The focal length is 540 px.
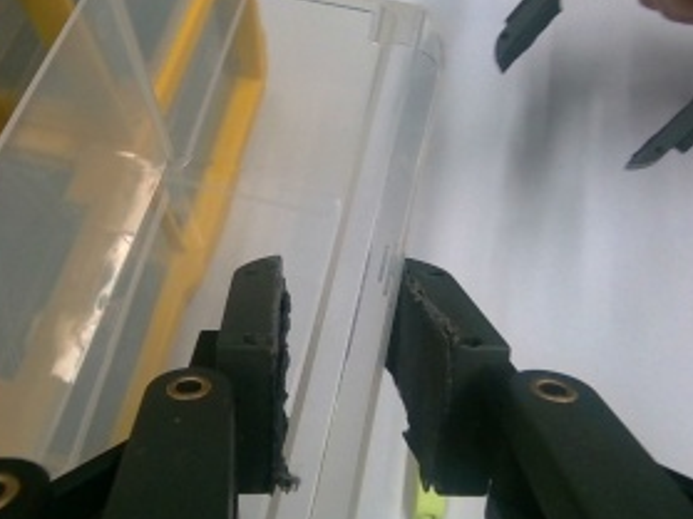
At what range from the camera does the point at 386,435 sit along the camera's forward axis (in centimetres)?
27.2

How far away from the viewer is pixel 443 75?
14.45 inches

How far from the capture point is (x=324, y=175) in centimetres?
32.9

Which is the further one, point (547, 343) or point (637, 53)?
point (637, 53)

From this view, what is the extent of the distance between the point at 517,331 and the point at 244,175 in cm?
17.9

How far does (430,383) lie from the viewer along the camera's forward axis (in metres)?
0.083

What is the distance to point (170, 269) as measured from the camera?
0.272 m

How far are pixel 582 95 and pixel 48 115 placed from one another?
12.89 inches

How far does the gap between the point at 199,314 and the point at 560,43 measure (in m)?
0.301

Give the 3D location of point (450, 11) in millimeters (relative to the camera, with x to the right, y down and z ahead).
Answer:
(72, -175, 390)

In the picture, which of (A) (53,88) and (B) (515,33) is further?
(B) (515,33)

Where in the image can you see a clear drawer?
[137,219]

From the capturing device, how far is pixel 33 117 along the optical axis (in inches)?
5.99

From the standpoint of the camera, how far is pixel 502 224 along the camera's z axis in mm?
326

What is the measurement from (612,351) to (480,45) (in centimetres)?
21.5

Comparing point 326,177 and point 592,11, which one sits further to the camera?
point 592,11

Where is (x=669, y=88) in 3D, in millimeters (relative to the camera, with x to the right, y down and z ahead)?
(209, -112, 376)

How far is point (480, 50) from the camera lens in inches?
14.84
